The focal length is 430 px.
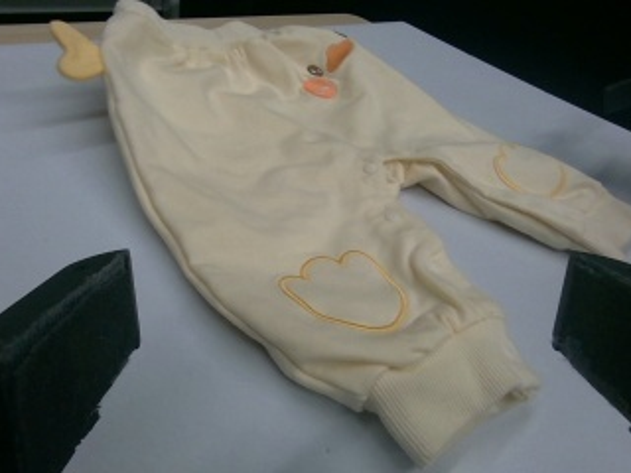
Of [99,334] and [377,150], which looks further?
[377,150]

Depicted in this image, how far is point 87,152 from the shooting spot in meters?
0.261

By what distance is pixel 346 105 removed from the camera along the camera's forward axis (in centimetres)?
35.4

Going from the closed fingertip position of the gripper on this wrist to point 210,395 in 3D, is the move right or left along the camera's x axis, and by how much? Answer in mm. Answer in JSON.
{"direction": "left", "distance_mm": 50}

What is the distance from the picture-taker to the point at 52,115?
0.919 feet

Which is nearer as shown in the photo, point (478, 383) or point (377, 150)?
point (478, 383)

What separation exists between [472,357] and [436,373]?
0.021 metres

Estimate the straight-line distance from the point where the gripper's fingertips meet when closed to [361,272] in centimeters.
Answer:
11.4

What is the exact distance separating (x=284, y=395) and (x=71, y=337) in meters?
0.126

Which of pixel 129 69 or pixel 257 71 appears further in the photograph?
pixel 257 71

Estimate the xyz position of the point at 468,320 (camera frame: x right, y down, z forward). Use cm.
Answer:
(7.1, 3.9, 20.0)

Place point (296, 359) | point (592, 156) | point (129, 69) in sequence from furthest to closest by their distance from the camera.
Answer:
point (592, 156), point (129, 69), point (296, 359)

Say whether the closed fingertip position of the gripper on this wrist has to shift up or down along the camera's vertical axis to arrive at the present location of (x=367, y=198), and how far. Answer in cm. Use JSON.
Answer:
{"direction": "up", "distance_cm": 3.2}

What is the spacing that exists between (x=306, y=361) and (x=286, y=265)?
2.34 inches

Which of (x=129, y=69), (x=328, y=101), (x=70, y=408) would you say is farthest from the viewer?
(x=328, y=101)

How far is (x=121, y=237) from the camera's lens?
219 millimetres

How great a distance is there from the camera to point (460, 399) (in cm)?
17.2

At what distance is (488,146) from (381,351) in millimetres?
214

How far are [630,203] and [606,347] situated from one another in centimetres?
40.8

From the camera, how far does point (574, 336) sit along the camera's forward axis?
8.2cm

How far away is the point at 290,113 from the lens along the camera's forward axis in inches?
13.58

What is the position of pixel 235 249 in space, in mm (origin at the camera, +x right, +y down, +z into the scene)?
(-40, 6, 216)

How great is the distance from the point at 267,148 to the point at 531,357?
0.679 feet

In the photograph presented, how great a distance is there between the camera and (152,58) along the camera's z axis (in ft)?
1.022

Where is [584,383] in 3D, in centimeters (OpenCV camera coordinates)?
(14.1, 7.7, 22.4)

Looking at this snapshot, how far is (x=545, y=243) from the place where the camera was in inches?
12.05

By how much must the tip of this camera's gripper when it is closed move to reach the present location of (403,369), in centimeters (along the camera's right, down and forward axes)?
(2.8, 4.6, 5.9)
